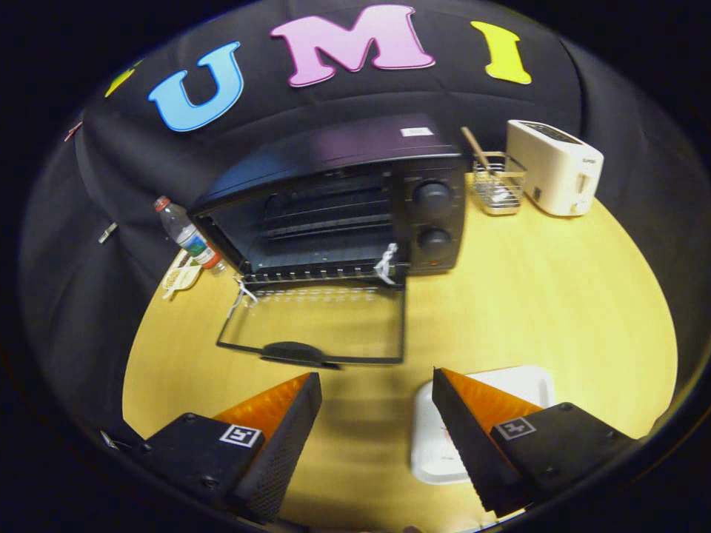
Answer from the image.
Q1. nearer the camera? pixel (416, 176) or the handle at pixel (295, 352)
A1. That would be pixel (416, 176).

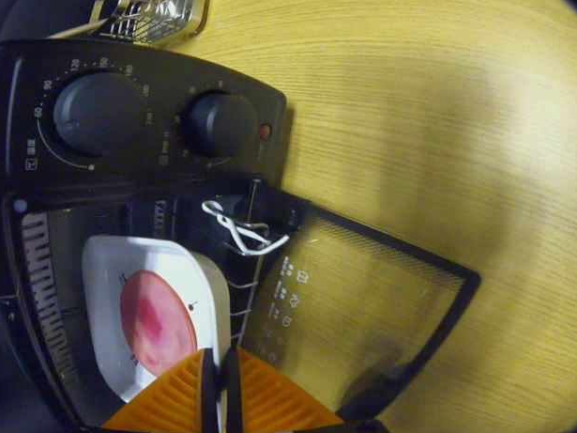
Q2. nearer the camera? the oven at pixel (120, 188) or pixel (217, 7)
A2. That would be the oven at pixel (120, 188).

